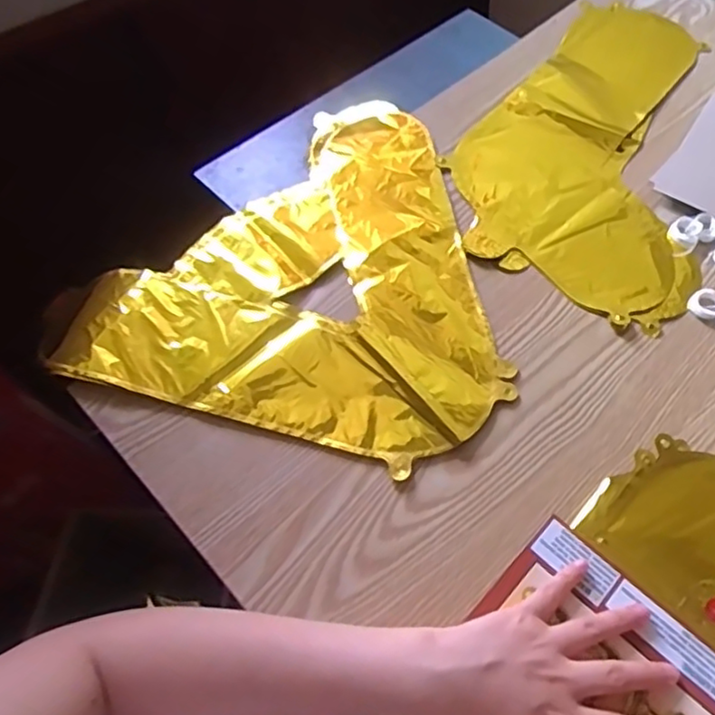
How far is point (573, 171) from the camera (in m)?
0.646
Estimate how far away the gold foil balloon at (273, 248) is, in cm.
54.9
